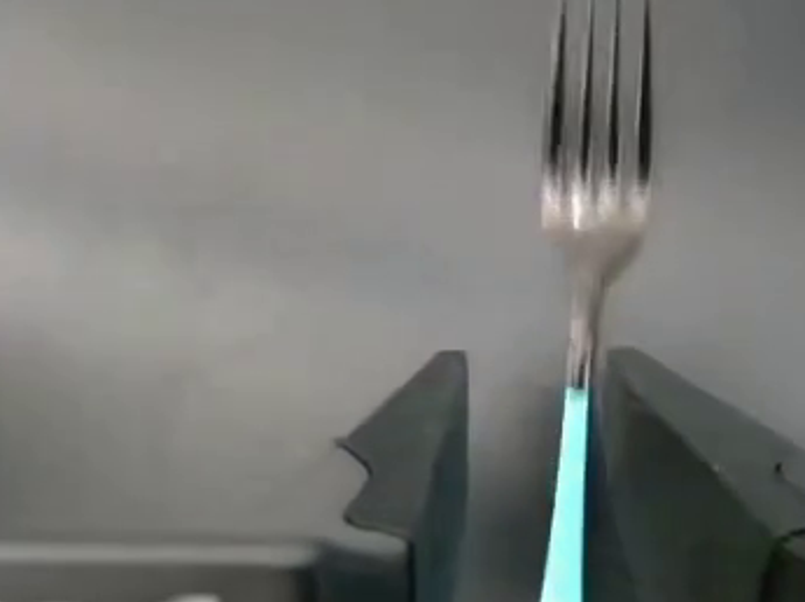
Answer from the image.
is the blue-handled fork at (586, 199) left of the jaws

no

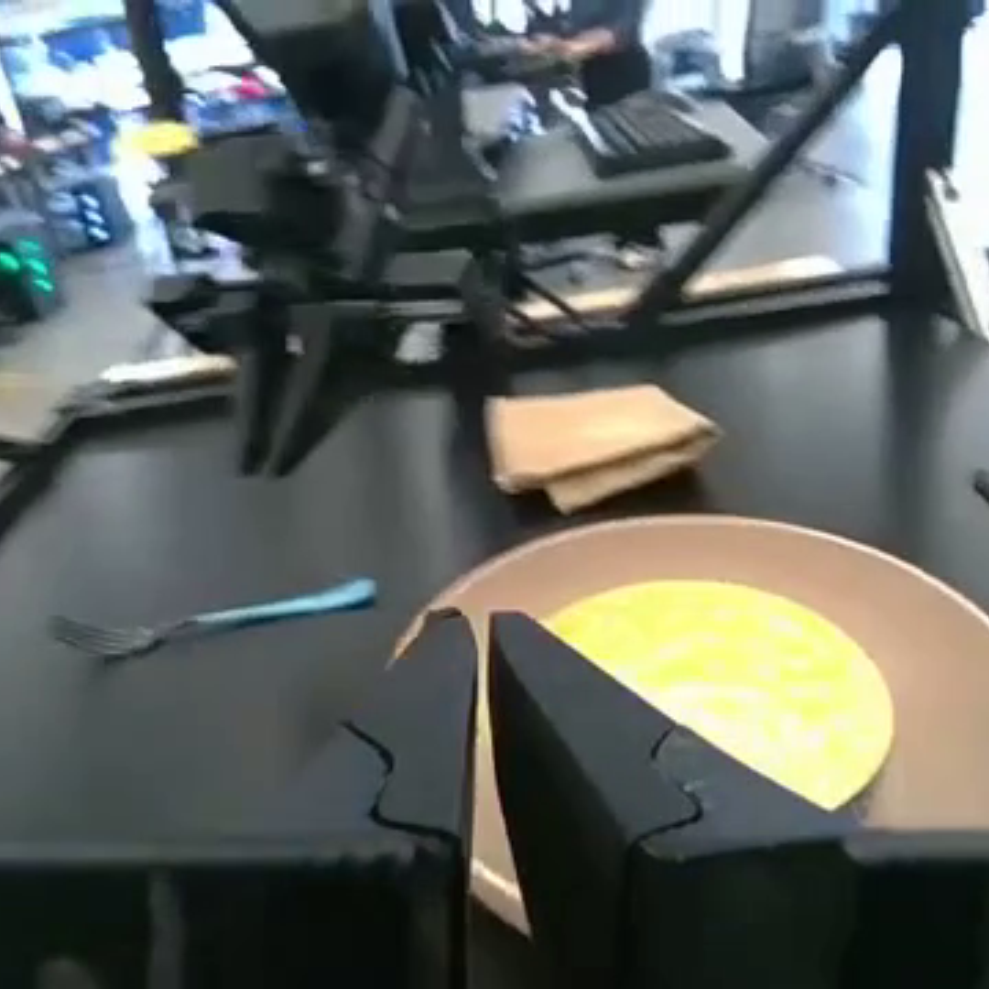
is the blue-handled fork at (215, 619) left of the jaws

yes

